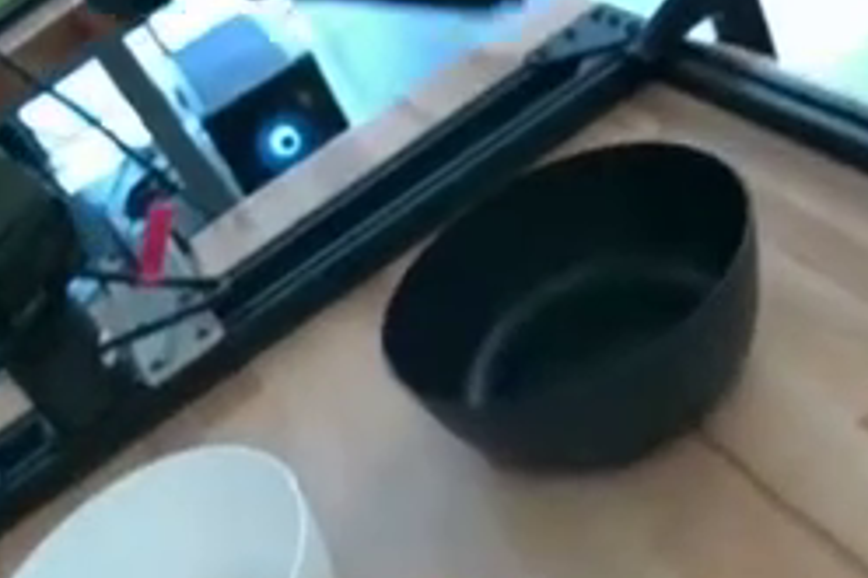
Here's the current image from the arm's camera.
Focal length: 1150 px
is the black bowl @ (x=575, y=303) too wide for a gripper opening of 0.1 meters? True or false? True
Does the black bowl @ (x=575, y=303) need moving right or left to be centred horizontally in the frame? Left
